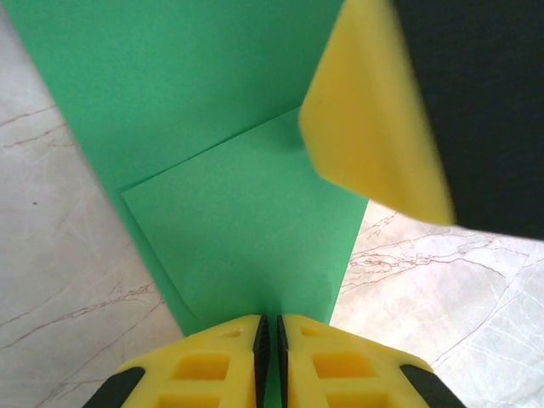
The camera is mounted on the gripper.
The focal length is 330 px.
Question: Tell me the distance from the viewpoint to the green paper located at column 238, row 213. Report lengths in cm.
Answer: approximately 8.6 cm

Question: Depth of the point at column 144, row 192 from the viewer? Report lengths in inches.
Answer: approximately 3.0 in

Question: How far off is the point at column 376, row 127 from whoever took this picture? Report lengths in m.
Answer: approximately 0.051 m

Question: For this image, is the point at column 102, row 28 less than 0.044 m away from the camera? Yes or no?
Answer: no

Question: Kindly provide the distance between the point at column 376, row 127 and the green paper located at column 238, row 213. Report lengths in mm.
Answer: approximately 45 mm

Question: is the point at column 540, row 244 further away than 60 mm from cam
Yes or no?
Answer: yes

